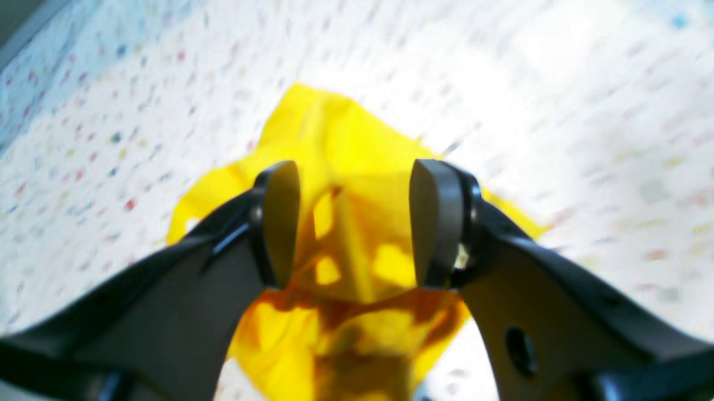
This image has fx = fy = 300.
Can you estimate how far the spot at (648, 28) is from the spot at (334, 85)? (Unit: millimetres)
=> Approximately 257 millimetres.
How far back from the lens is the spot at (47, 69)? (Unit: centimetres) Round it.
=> Approximately 37 centimetres.
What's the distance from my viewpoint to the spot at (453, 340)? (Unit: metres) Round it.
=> Approximately 0.21 metres.
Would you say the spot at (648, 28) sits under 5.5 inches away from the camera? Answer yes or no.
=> No.
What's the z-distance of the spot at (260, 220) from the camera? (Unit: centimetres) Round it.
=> Approximately 8 centimetres.
